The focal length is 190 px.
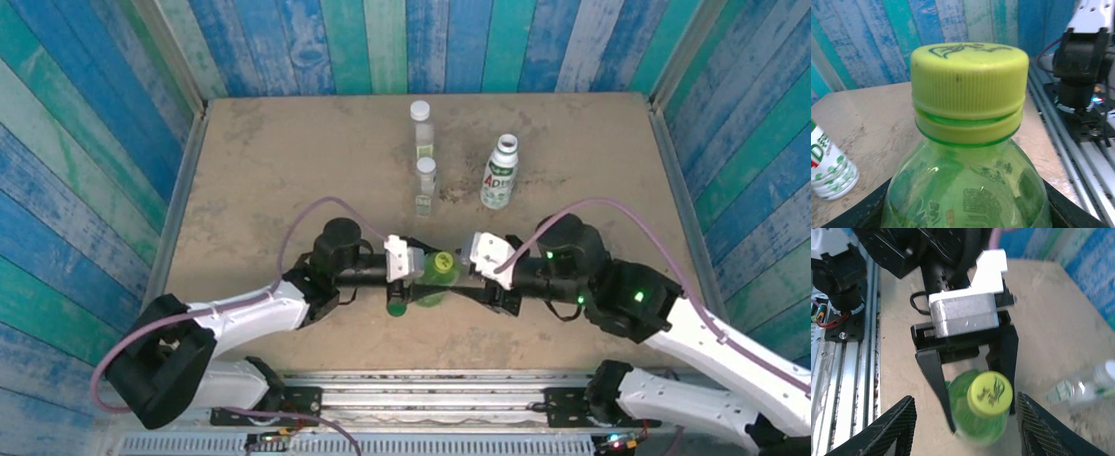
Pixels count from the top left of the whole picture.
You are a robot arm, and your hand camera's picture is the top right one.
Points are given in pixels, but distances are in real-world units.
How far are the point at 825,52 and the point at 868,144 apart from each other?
494 millimetres

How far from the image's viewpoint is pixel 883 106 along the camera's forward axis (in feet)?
1.785

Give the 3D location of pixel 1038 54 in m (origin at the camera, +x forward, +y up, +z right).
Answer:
(0.635, 0.206, 0.258)

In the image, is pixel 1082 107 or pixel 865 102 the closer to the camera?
pixel 1082 107

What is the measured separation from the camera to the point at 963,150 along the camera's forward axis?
0.060 meters

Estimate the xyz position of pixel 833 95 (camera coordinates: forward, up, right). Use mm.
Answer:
(679, 70, -484)

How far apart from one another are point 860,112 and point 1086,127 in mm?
562

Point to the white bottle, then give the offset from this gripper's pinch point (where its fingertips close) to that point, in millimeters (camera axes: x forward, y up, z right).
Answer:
(827, 164), offset (180, -42, -206)

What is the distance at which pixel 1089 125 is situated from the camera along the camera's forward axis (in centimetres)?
33.5

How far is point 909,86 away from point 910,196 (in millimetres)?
595

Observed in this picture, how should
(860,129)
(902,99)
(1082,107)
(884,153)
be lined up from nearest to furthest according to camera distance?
(1082,107) < (884,153) < (860,129) < (902,99)

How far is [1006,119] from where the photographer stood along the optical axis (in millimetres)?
57

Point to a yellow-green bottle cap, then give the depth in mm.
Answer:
(969, 78), 48 mm

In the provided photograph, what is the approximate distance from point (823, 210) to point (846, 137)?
0.631ft

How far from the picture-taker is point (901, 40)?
631mm

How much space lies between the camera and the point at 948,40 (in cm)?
61.9

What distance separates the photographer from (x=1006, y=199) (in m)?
0.061

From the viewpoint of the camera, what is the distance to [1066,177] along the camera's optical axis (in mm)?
274

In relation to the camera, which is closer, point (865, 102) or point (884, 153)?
point (884, 153)
